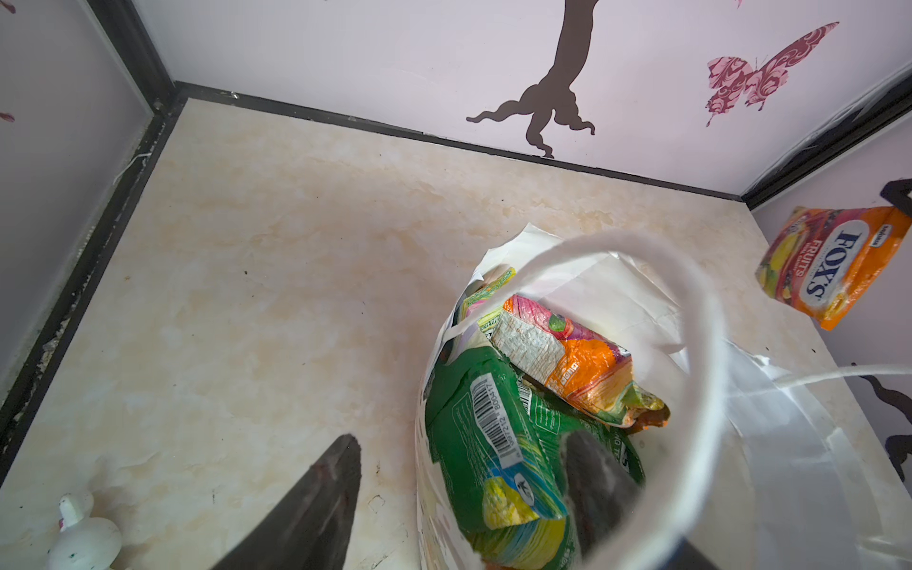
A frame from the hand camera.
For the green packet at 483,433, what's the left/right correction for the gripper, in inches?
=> right: 0.4 inches
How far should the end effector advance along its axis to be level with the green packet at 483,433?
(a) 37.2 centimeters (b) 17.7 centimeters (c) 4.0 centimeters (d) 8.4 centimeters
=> c
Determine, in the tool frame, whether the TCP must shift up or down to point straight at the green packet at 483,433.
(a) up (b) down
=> b
